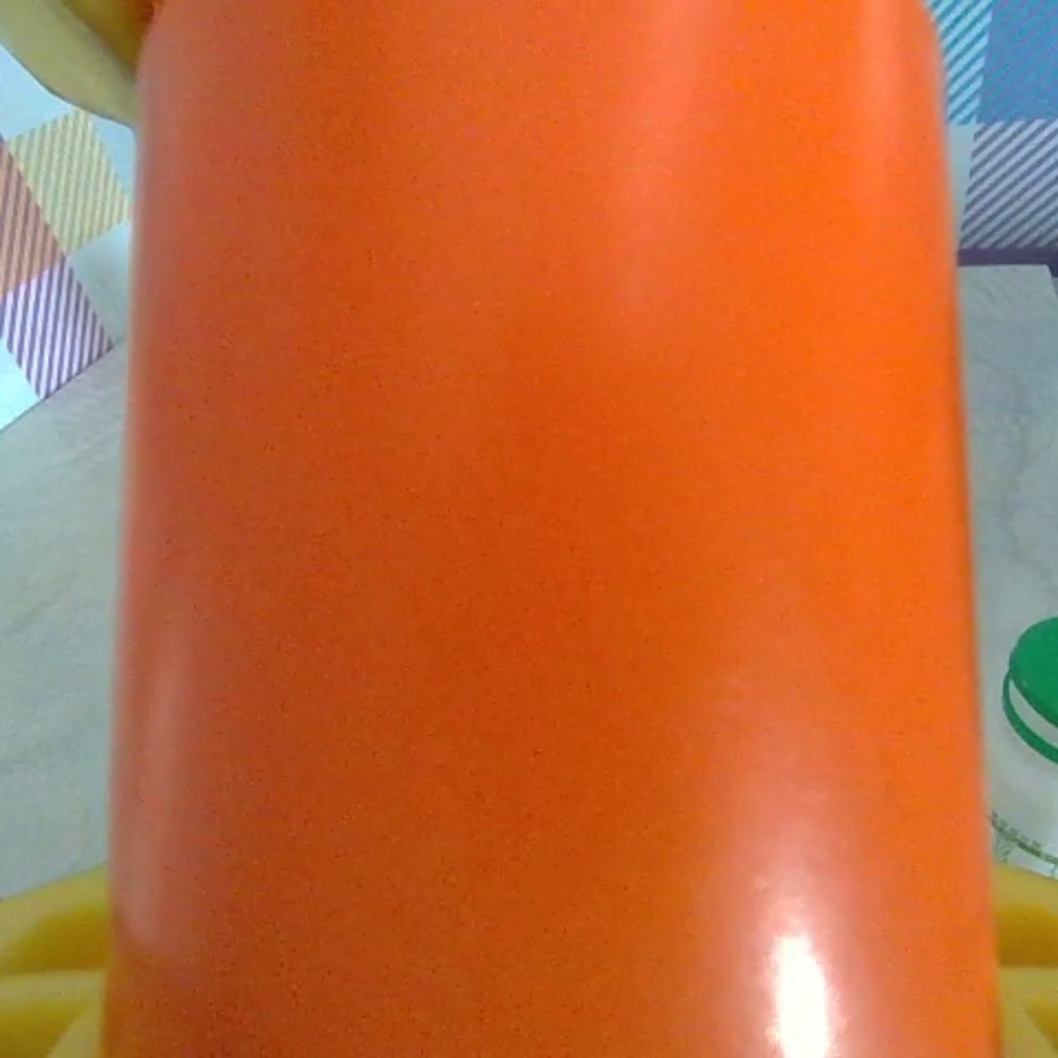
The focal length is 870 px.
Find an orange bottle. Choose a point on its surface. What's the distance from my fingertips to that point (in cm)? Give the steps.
Where the fingertips would meet: at (545, 859), depth ≈ 9.3 cm
Orange bottle: at (547, 611), depth ≈ 4.7 cm
Ahead = object depth - fingertip depth = 4.7 - 9.3 = -4.6 cm
Right of the fingertips ≈ 0.0 cm
Down from the fingertips ≈ -3.1 cm
Distance = sqrt(ahead^2 + right^2 + down^2) = sqrt((-4.6)^2 + 0.0^2 + (-3.1)^2) = 5.5 cm
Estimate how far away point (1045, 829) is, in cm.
20.7
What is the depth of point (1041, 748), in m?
0.20
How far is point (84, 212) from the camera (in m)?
0.70
